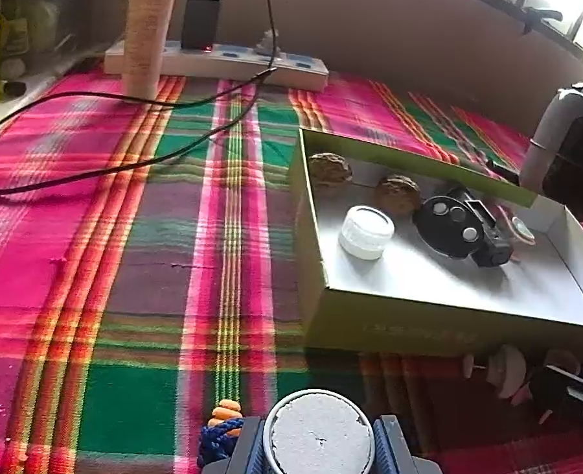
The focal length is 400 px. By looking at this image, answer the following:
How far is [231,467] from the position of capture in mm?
84

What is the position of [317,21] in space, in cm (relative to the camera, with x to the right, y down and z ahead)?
(3.4, -34.2, 56.1)

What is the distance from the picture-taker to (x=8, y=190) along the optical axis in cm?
20.5

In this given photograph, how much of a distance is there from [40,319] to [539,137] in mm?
426

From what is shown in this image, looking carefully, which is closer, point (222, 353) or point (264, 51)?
point (222, 353)

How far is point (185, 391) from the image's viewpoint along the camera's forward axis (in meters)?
0.14

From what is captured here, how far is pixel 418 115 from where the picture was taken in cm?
48.1

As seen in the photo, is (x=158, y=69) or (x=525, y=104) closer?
(x=158, y=69)

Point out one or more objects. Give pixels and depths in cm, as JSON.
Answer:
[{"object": "grey foil-like lid", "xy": [319, 447], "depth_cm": 9.9}]

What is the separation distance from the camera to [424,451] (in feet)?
0.45

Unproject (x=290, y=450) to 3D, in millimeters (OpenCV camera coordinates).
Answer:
(-1, 58, 97)

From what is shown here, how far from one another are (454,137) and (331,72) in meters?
0.20

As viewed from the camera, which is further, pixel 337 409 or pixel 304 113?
pixel 304 113

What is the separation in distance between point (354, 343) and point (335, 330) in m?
0.01

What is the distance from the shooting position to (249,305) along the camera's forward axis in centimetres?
17.6

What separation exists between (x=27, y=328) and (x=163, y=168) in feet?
0.46

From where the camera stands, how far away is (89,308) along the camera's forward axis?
0.16 meters

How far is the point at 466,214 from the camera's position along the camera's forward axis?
24.2cm
